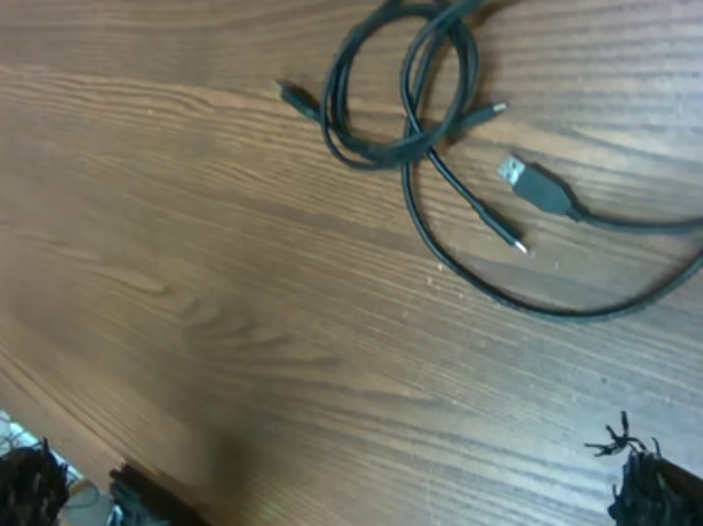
The horizontal offset in the image from the tool tip to the flat silver-tipped plug seen at (536, 180) is 9.1 centimeters right.
Projected onto the approach axis, the distance from the fingertips to the flat silver-tipped plug seen at (536, 180) comes to 19.7 centimeters.
